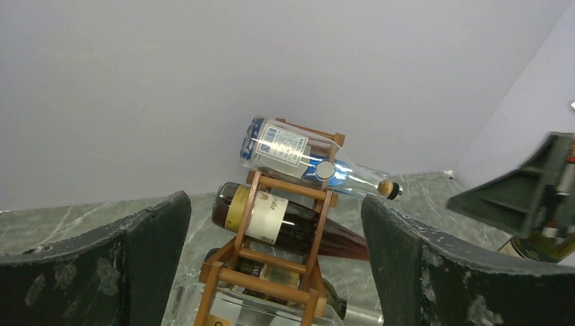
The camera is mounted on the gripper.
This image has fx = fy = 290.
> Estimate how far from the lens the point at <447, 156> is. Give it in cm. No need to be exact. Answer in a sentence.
From where the picture was taken, the point at <447, 156> is about 87 centimeters away.
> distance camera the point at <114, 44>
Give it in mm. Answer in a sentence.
The distance from the camera to the point at <114, 44> is 452 millimeters.
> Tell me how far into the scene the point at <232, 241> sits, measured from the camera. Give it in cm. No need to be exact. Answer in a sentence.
The depth of the point at <232, 241> is 41 centimeters.
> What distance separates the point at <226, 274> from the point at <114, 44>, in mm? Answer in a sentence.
The straight-line distance between the point at <226, 274> and the point at <114, 44> is 396 millimeters.
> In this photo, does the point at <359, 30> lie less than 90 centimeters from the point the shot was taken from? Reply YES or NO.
YES
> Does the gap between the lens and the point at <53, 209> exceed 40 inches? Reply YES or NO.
NO
